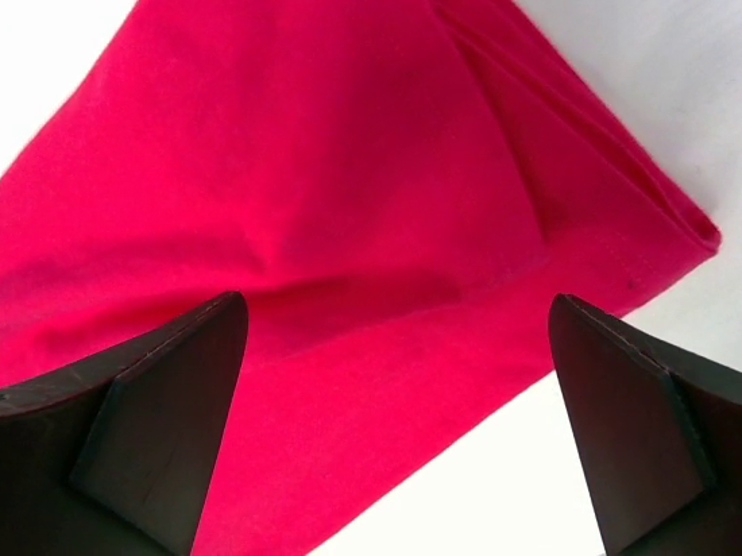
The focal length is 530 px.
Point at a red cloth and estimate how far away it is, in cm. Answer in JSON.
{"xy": [324, 124], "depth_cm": 16.3}
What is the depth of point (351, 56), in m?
0.15
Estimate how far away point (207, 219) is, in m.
0.18
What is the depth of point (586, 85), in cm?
15.5
